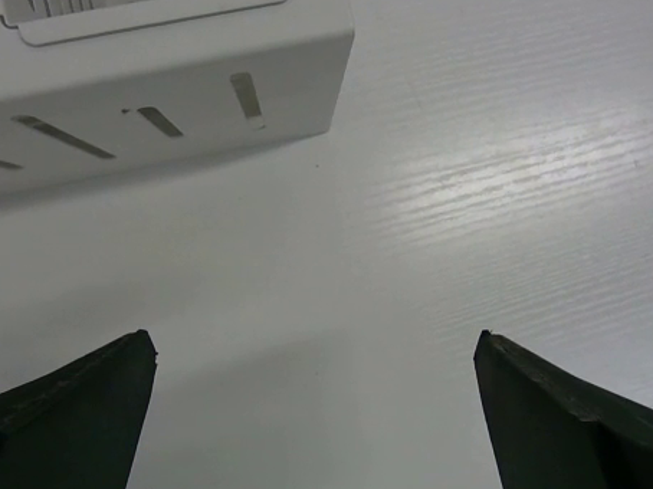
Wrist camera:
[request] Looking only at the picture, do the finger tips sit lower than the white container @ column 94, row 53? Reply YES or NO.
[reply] YES.
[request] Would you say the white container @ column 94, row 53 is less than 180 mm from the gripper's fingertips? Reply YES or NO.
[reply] YES.
